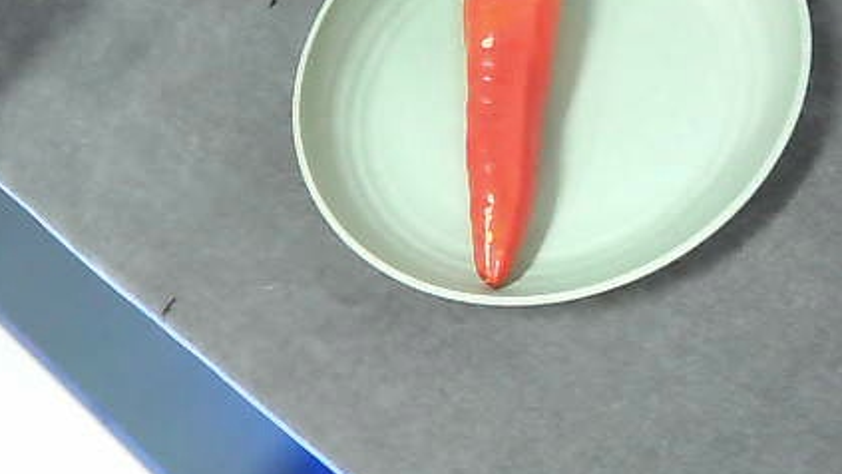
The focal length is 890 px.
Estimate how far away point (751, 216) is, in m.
0.333
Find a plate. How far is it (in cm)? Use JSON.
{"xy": [673, 112], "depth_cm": 35.2}
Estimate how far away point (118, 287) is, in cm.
41.2
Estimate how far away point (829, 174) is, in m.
0.329
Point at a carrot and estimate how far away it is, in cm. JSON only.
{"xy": [512, 96], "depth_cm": 34.5}
